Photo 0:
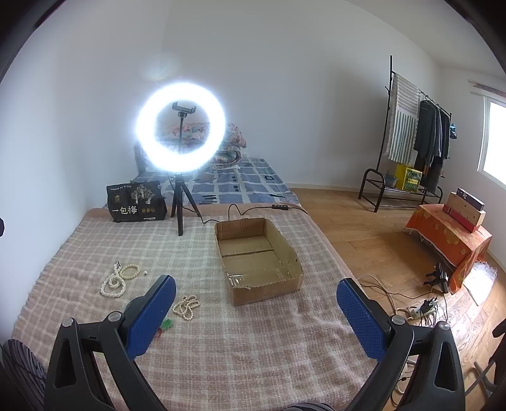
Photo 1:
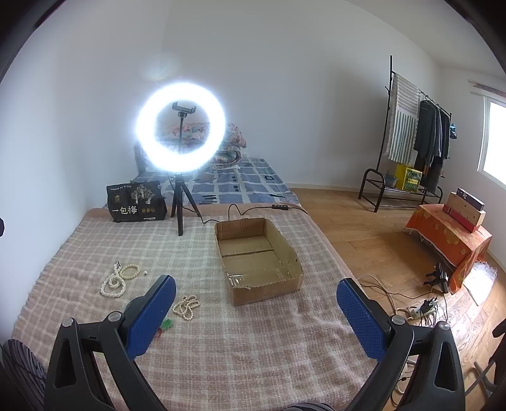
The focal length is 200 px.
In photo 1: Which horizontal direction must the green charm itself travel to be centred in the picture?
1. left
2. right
2.
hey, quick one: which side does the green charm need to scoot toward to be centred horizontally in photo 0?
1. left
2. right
2.
